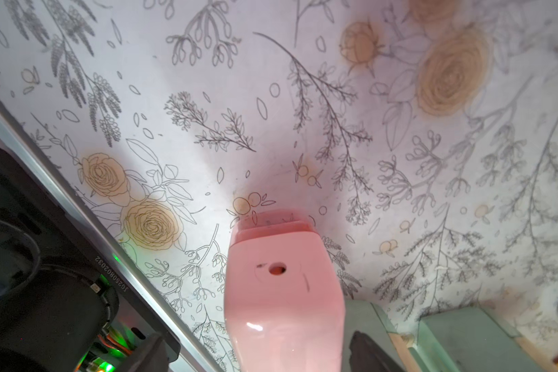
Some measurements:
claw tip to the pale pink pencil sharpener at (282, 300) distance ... 0.02 meters.
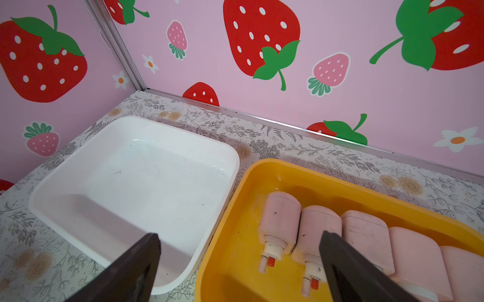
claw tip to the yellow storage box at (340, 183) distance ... 0.25 meters.
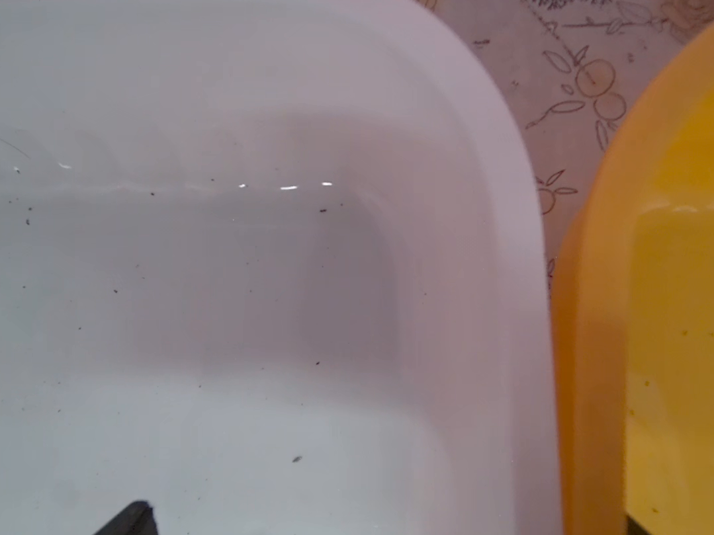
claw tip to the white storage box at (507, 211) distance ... 0.07 meters.
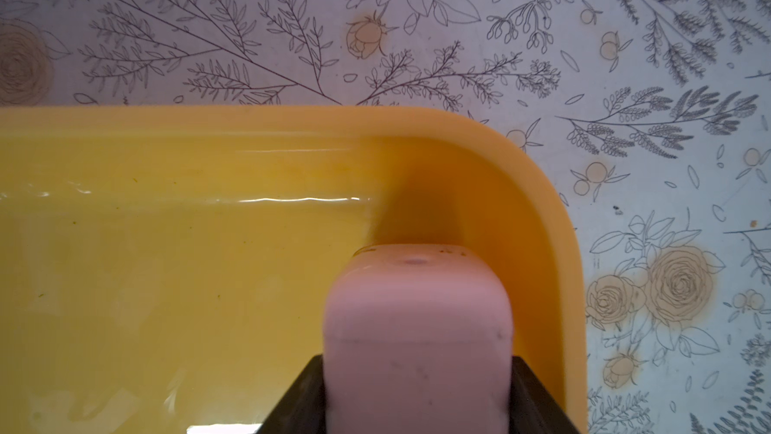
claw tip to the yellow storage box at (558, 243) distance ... 0.06 meters.
